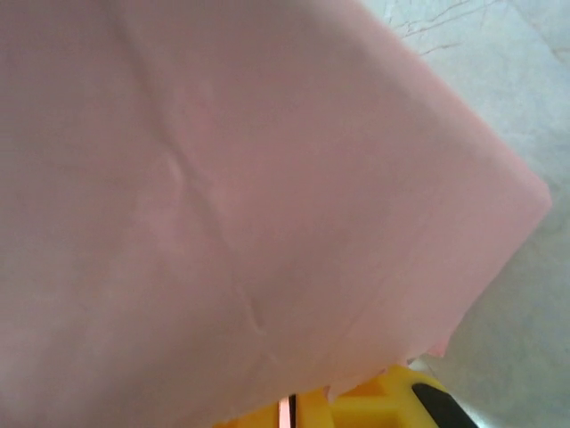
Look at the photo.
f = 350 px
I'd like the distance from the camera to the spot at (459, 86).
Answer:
82 mm
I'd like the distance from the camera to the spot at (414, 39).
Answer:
87 mm
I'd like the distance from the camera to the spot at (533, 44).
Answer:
73 mm
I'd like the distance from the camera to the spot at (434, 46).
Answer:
85 mm
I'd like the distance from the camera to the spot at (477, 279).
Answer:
81 mm
